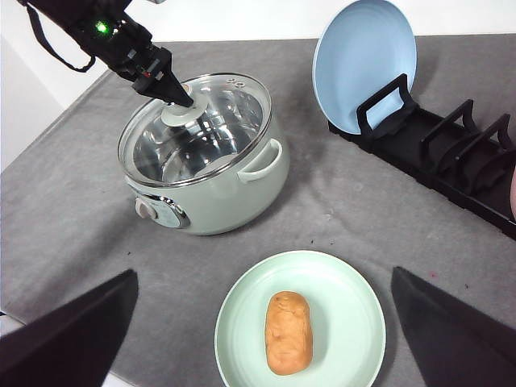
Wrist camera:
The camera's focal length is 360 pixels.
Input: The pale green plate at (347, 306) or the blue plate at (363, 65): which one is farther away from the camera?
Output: The blue plate.
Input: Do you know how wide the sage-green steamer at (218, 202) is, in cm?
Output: 22.6 cm.
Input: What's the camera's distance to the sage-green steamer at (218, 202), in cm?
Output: 49.2 cm.
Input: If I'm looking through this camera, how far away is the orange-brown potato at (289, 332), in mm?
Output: 395 mm.
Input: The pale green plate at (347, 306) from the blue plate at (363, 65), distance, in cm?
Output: 37.3 cm.
